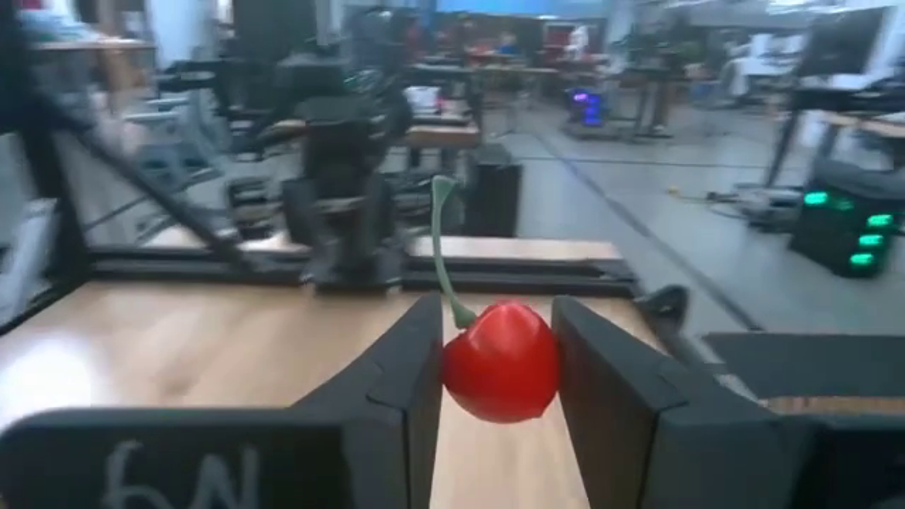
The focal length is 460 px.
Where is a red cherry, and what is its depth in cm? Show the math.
Pixel: (501, 362)
Edge pixels: (463, 407), (550, 329)
Size in the image = √((550 - 463)² + (407 - 329)²) = 117 px
True size ≈ 2.5 cm
Depth = focal length × true size / size in the image = 460 × 2.5 / 117 = 9.8 cm
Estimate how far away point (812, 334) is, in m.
2.233
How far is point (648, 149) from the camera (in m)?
5.206
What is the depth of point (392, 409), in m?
0.058
